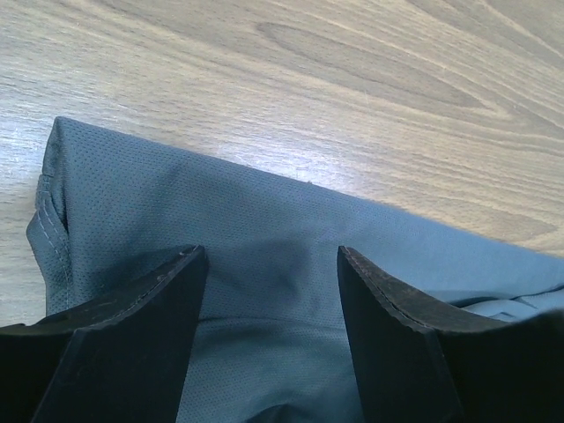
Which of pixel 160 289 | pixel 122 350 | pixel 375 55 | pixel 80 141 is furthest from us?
pixel 375 55

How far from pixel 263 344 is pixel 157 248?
0.070 m

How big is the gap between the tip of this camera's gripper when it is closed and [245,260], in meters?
0.017

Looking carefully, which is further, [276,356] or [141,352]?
[276,356]

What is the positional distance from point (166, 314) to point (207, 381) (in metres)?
0.068

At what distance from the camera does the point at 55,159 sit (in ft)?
0.400

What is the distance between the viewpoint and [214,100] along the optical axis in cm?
15.0

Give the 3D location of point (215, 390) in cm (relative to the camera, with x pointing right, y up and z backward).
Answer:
(-3.2, -8.0, -15.7)

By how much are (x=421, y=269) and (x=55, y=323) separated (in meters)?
0.189

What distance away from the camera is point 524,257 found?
0.244 meters

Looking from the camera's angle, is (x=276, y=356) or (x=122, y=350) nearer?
(x=122, y=350)

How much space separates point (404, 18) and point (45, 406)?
0.220 metres

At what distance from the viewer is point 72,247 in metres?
0.121

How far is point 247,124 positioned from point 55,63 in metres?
0.076

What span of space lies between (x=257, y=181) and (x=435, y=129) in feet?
0.393

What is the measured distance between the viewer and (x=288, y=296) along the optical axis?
6.73 inches

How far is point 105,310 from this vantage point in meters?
0.081

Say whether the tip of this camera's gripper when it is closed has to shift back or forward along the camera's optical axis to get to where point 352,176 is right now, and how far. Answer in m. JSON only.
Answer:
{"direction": "forward", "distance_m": 0.035}

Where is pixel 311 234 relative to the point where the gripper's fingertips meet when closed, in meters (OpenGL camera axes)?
(0.019, 0.007, -0.024)

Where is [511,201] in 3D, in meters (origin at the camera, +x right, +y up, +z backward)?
(0.161, 0.011, -0.242)

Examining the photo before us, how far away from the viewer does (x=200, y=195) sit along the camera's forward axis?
147mm

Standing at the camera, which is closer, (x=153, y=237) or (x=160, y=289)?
(x=160, y=289)

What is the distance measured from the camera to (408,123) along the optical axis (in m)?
0.197

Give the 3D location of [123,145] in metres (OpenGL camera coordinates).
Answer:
(-0.060, 0.026, -0.127)

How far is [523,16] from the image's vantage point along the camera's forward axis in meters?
0.229

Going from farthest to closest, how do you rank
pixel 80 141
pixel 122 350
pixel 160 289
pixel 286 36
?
pixel 286 36
pixel 80 141
pixel 160 289
pixel 122 350

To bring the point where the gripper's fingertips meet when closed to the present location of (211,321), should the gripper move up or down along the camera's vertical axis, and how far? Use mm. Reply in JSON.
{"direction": "down", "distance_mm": 32}
